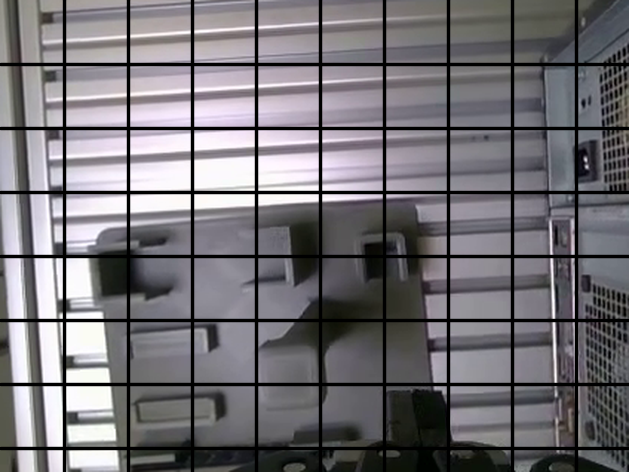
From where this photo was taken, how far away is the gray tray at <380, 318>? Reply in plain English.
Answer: Its depth is about 39.1 cm.
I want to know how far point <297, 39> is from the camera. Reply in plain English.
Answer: Depth: 39.7 cm.
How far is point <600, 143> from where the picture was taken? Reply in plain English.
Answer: About 31.5 cm.
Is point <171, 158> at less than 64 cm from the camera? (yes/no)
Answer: Yes.
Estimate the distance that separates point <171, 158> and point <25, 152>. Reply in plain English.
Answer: It's about 10.7 cm.
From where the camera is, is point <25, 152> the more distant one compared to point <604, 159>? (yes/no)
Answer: Yes.
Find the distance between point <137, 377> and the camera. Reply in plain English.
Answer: Maybe 40.8 cm.
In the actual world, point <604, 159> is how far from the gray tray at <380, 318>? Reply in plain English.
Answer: My estimate is 17.1 cm.
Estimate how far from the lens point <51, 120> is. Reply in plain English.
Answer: Estimated at 42.1 cm.
